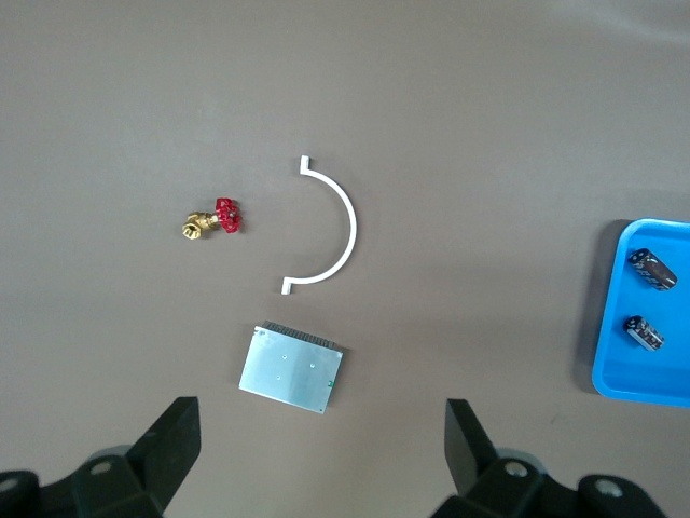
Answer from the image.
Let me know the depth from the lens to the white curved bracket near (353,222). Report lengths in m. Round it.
Somewhere near 0.59 m.
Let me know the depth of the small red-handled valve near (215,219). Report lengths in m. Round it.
Somewhere near 0.58 m.
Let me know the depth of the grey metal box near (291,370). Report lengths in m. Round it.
Somewhere near 0.60 m.
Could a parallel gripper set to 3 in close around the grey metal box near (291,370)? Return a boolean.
false
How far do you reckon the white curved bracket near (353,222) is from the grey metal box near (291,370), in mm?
Just about 228 mm.
